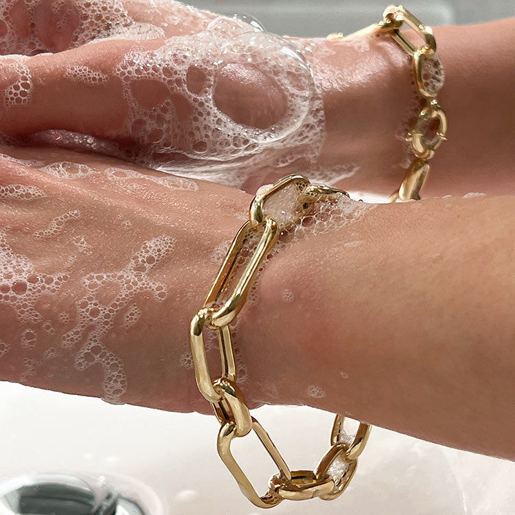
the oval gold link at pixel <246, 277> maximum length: 2.9 cm
